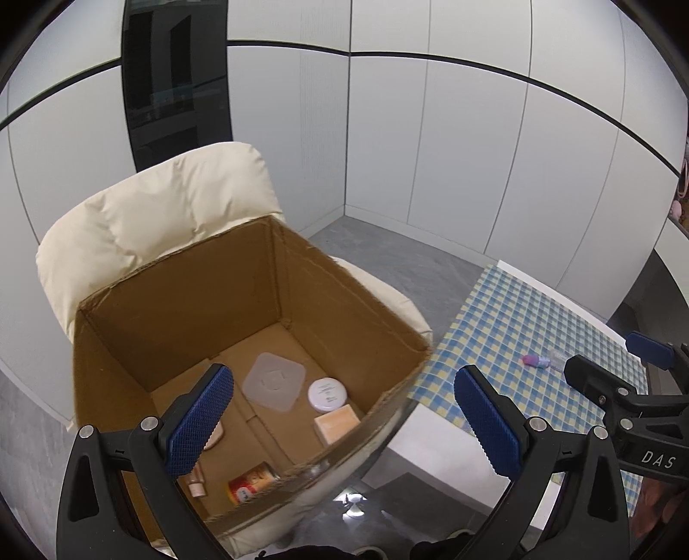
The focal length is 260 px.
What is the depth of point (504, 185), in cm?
100.7
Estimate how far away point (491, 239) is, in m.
1.204
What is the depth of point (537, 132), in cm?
75.3
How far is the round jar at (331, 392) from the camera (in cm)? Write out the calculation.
Actual span: about 5.8 cm
Endpoints: (308, 401), (345, 388)
Span in the image = sqrt((345 - 308)^2 + (401 - 388)^2) = 39 px
Depth = focal length * actual span / span in the image = 260 * 5.8 / 39 = 38.7 cm
